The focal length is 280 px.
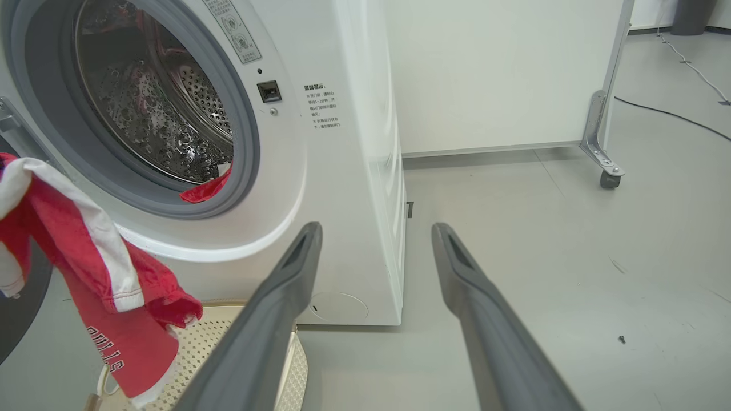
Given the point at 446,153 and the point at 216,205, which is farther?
the point at 446,153

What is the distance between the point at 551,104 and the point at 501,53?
0.661 feet

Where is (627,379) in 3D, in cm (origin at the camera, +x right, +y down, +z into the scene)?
(37.1, 24.7, 37.1)

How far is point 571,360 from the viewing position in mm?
408

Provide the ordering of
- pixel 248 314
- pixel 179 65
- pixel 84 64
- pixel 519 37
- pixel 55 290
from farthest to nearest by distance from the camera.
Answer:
pixel 55 290 > pixel 519 37 > pixel 179 65 > pixel 84 64 > pixel 248 314

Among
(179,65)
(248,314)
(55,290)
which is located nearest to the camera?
(248,314)

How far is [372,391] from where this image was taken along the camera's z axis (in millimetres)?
422

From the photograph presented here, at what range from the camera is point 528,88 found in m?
0.71

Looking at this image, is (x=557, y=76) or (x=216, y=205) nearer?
(x=216, y=205)

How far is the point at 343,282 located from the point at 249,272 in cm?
14.1

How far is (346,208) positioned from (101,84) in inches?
16.33

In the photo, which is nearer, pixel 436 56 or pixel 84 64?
pixel 84 64

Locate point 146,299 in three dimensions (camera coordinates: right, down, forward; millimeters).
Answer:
(-185, 82, 235)

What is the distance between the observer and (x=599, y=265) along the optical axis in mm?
529

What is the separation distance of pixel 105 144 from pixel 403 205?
55.3 centimetres

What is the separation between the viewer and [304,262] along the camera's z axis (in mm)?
80

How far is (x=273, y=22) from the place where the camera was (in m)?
0.22

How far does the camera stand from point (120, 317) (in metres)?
0.25

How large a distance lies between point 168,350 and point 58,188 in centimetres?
18.8

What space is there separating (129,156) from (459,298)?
1.723 feet

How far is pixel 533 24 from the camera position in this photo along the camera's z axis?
0.62 meters

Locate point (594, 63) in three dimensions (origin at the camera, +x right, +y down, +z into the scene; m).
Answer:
(0.550, -0.336, 0.644)

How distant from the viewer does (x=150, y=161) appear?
0.45 m
